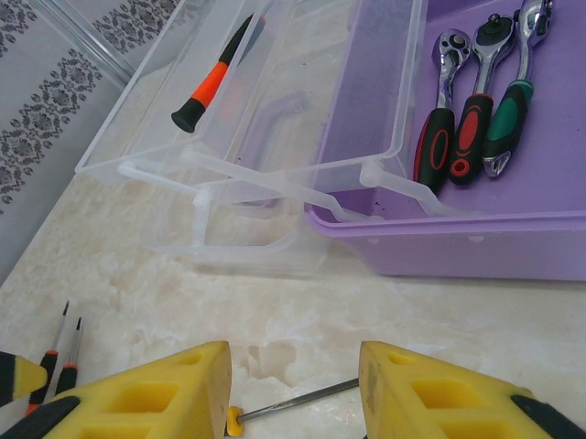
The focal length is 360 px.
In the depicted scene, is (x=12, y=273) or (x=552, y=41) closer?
(x=552, y=41)

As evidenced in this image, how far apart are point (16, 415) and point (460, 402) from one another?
1.439 ft

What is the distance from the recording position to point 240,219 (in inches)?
12.92

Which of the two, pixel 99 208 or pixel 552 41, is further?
pixel 99 208

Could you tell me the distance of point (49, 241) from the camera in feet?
1.719

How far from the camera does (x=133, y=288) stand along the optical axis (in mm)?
360

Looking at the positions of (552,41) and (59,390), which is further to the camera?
(59,390)

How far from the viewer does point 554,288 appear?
0.178 meters

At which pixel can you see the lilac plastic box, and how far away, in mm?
(458,248), 161 mm

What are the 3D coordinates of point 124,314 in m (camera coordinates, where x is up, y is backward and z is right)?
(-0.088, -0.345, -0.163)

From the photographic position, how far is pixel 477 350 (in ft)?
0.597

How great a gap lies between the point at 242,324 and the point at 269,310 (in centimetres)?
2.5

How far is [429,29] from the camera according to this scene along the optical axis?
1.064 ft

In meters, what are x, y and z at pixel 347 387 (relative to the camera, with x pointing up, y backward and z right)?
(-0.094, -0.205, 0.031)

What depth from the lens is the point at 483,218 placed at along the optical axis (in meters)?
0.141

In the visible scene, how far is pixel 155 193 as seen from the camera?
1.423ft

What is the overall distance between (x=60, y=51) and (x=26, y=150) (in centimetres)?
19.9

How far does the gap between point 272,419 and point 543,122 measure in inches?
9.83
